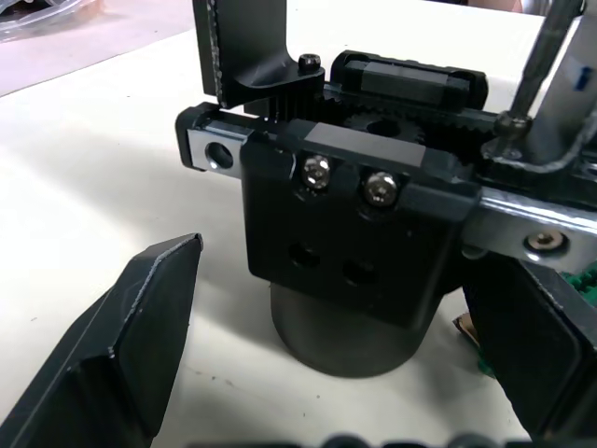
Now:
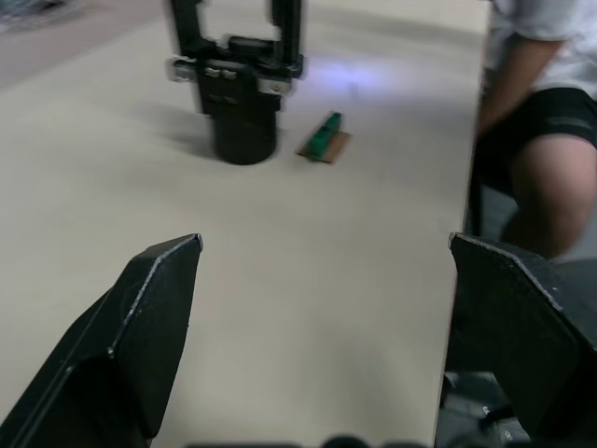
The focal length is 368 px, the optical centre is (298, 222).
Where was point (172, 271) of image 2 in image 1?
on the gripper
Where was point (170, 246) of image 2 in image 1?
on the gripper
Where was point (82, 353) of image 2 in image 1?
on the gripper
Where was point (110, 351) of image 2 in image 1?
on the gripper
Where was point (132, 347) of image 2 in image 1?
on the gripper
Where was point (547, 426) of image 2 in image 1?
on the gripper
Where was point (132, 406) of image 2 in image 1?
on the gripper
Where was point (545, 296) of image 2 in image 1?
on the gripper
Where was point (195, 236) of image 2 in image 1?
on the gripper
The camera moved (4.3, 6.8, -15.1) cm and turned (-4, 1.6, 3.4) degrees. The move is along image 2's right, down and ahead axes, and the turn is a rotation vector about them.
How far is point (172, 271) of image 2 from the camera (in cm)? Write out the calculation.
In image 1: it moves with the camera, so can't triangulate
Depth by eye ≈ 8.1 cm
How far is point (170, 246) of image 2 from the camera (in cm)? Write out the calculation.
In image 1: it moves with the camera, so can't triangulate
Depth by eye ≈ 8.4 cm
